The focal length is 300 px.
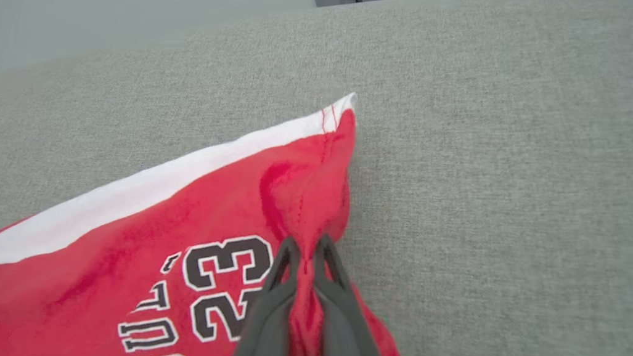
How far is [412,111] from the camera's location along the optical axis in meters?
0.172

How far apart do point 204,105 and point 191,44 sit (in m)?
0.081

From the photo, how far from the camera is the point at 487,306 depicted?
118 millimetres

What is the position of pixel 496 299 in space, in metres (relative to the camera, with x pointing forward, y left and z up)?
(0.119, -0.072, -0.049)

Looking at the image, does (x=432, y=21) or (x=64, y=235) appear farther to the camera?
(x=432, y=21)

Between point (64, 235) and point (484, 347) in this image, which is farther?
point (64, 235)

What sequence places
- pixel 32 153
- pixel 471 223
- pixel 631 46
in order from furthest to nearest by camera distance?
pixel 32 153 → pixel 631 46 → pixel 471 223

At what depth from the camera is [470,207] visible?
13.9 centimetres

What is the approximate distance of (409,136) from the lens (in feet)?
0.539

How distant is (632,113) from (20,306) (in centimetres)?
30.5

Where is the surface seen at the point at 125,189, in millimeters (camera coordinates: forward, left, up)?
(158, 103, -6)

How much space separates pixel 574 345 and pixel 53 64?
459 millimetres

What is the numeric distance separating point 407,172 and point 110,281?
0.148m

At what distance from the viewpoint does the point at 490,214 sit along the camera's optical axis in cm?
13.6

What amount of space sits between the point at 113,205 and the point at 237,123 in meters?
0.086

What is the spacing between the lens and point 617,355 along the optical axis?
0.103m

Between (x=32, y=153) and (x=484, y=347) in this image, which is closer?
(x=484, y=347)

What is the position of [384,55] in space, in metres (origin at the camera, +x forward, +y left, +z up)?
(0.200, -0.041, 0.075)

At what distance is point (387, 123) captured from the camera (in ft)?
0.563

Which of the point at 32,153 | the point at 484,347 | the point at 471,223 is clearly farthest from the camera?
the point at 32,153

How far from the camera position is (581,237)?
124mm

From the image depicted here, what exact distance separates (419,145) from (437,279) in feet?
0.226

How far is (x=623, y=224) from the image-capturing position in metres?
0.124
